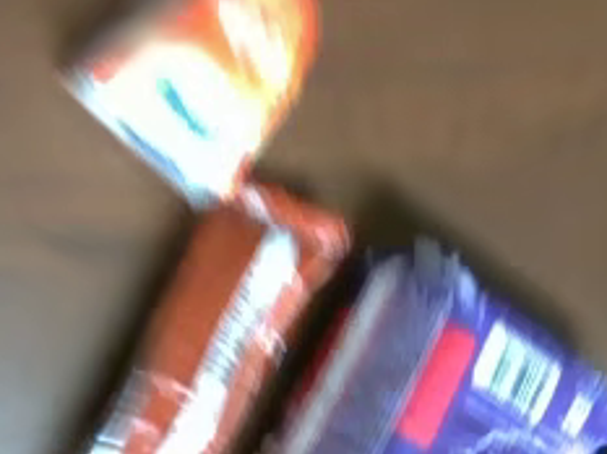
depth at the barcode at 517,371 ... 267 millimetres
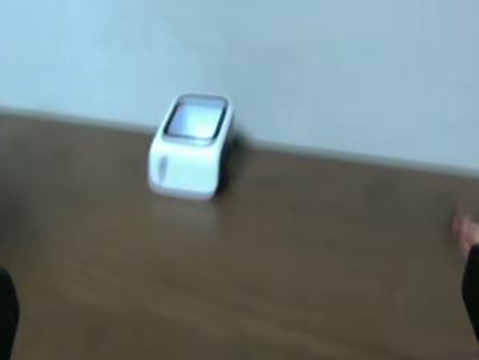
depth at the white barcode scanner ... 549 millimetres
